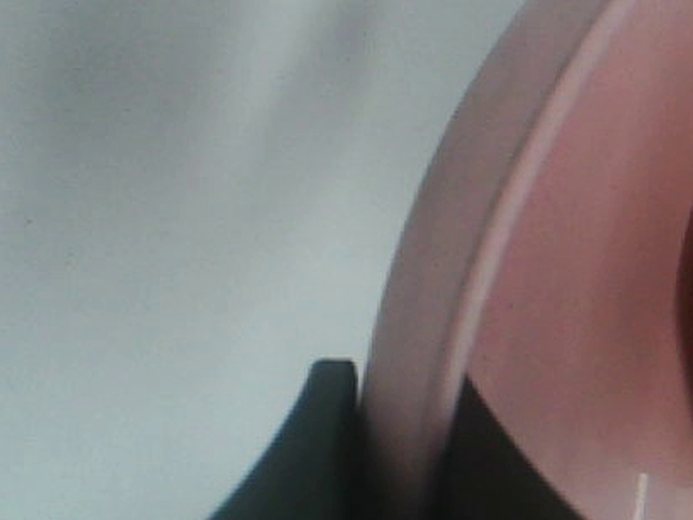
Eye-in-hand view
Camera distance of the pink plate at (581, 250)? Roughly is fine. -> Looks like 14 centimeters.
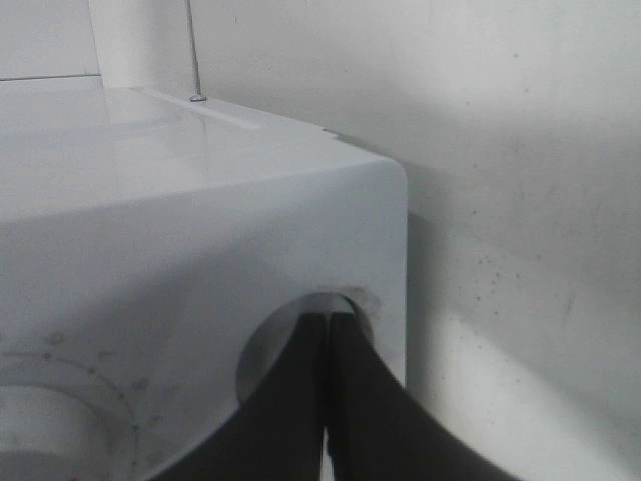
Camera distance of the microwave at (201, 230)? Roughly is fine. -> Looks like 10 centimeters.
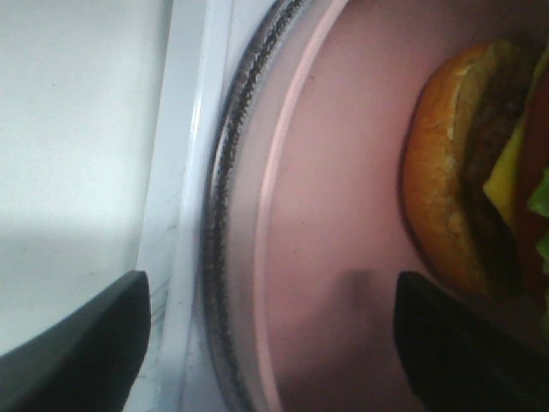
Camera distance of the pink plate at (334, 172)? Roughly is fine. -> Looks like 15 centimeters.
